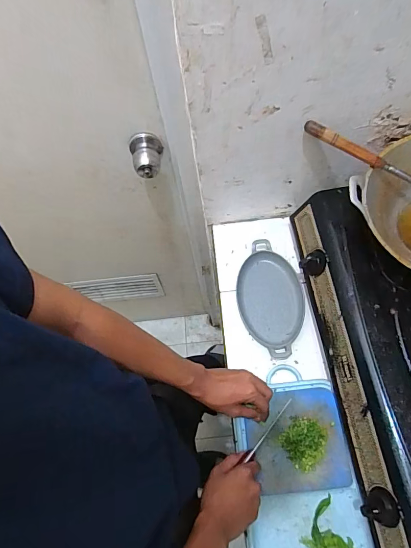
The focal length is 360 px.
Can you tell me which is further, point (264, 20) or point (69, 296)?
point (264, 20)

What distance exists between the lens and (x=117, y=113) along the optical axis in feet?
2.221

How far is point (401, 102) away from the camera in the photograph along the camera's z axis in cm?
58.1

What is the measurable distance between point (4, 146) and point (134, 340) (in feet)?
1.632

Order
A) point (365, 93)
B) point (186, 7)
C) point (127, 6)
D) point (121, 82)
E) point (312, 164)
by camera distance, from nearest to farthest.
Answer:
point (186, 7), point (127, 6), point (365, 93), point (121, 82), point (312, 164)

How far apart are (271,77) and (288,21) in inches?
2.90

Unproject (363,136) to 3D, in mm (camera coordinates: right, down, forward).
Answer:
(286, -245, 639)

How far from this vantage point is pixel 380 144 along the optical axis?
653 mm

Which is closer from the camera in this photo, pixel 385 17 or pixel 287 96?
pixel 385 17

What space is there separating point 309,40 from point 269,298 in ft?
1.465

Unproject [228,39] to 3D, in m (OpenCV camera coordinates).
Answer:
(0.032, -0.303, 0.480)

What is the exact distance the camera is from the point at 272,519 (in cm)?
56.8

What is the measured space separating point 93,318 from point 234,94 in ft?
1.274

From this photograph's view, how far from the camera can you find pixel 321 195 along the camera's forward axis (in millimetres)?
719

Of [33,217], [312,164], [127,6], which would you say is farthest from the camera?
[33,217]

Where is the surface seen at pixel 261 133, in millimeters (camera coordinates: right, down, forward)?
(97, -237, 615)

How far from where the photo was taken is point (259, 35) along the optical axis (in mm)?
481

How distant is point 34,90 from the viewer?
2.068 feet

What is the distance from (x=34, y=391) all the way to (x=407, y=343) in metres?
0.551

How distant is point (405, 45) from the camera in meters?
0.499

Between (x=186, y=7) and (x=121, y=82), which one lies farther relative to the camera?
(x=121, y=82)

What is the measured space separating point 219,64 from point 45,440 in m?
0.498

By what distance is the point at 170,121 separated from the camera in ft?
2.261
